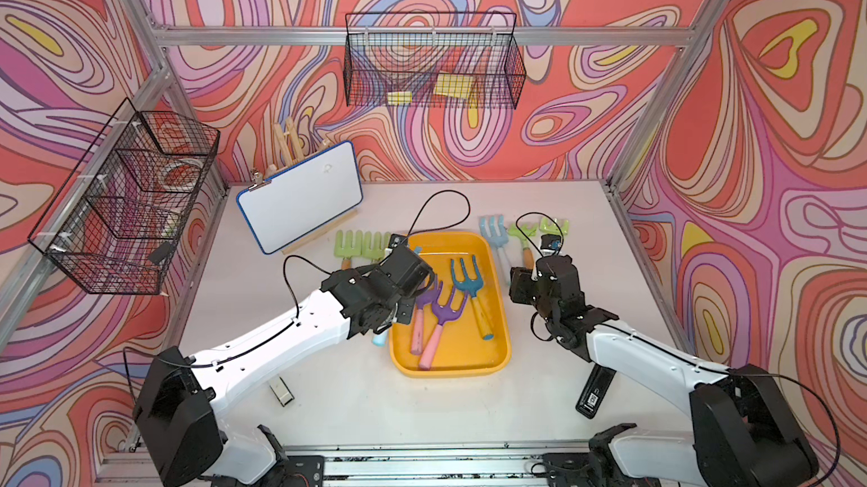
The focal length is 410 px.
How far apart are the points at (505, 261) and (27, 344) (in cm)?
93.6
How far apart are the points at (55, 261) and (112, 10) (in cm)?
51.0
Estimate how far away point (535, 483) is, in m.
0.75
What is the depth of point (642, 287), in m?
1.02
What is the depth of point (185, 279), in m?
1.07
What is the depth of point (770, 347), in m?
0.74
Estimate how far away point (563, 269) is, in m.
0.67
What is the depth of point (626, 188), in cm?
122.5
